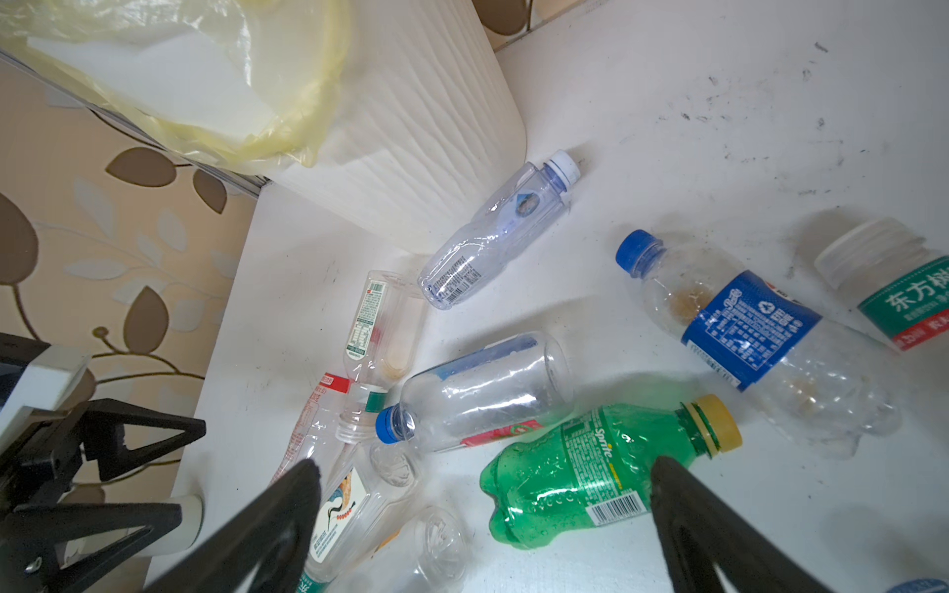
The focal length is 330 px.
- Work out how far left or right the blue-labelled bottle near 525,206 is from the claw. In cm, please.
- right 3.7 centimeters
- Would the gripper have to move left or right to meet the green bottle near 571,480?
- right
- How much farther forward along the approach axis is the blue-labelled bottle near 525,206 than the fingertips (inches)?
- 9.5 inches
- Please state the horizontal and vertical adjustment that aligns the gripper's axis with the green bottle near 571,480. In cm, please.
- right 5.4 centimeters and down 10.0 centimeters
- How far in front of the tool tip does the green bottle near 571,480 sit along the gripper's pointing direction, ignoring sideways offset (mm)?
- 72 millimeters
